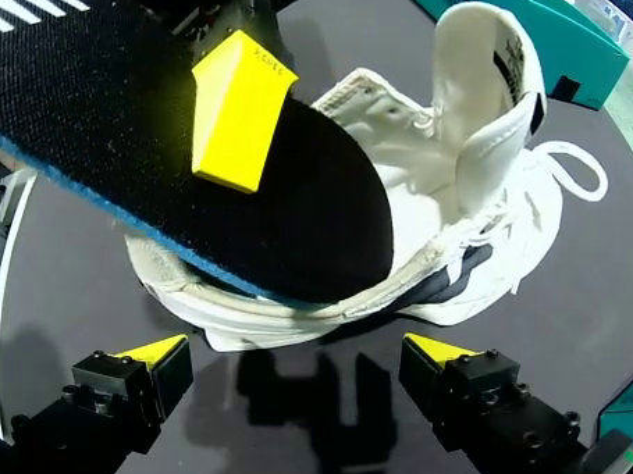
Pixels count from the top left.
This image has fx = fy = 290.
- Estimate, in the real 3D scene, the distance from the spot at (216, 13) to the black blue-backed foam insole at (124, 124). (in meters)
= 0.066
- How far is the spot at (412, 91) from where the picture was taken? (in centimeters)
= 28.4
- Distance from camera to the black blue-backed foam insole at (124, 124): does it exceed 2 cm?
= yes
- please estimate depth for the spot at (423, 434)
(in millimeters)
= 153
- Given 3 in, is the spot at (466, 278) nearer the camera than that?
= no
